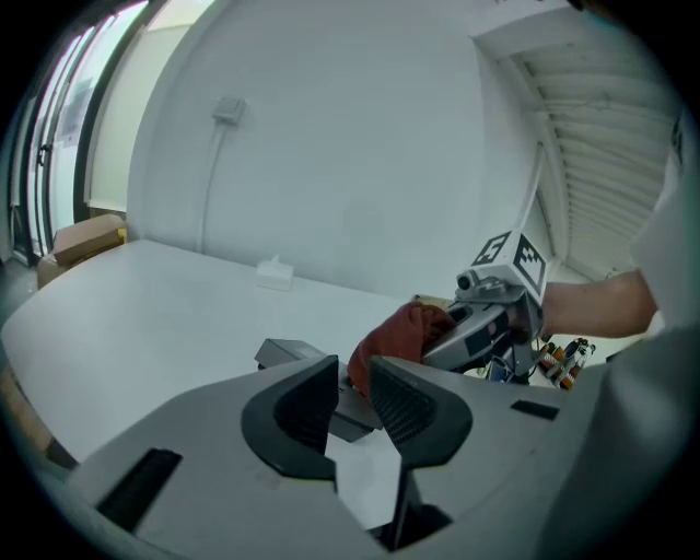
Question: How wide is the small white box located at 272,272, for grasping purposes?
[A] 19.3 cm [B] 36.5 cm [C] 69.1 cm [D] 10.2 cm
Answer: D

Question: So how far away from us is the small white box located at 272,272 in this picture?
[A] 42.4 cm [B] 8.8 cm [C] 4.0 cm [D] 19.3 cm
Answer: A

